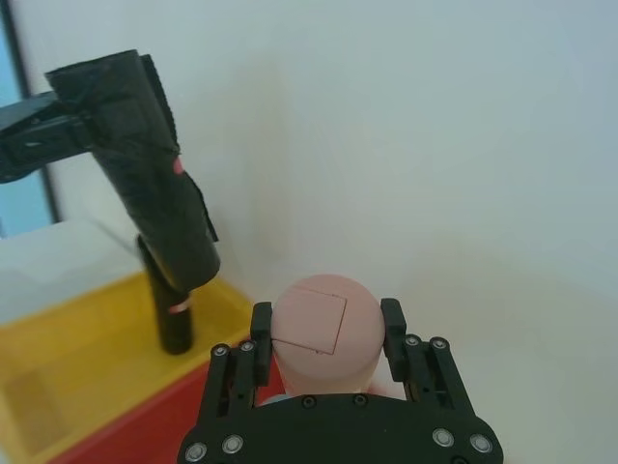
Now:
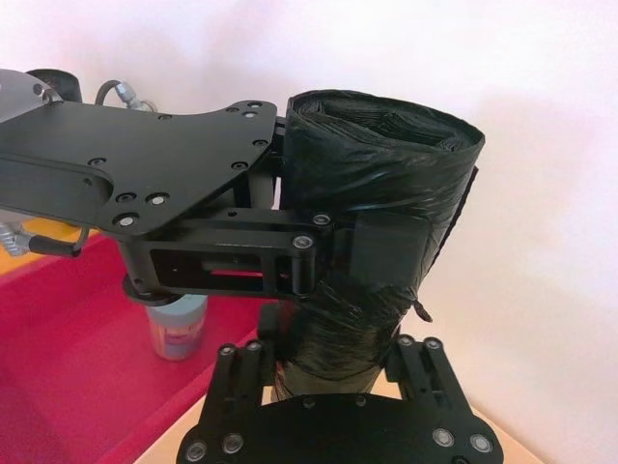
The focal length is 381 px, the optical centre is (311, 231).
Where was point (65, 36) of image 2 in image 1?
hidden
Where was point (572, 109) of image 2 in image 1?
out of view
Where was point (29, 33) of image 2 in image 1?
hidden
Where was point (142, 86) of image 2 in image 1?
[224, 228]
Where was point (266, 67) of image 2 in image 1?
[342, 208]
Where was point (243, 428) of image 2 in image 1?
on the gripper
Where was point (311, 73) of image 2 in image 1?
[385, 211]
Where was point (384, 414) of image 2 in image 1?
on the gripper
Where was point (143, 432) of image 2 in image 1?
out of view
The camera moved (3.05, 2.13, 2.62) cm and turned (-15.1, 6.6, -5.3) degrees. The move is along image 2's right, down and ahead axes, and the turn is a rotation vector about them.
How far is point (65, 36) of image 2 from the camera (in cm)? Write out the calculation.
Match in image 1: hidden, so can't triangulate
Depth ≈ 44.5 cm
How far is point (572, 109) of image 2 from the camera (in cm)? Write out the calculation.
Match in image 1: out of view, so can't triangulate
Depth ≈ 19.0 cm
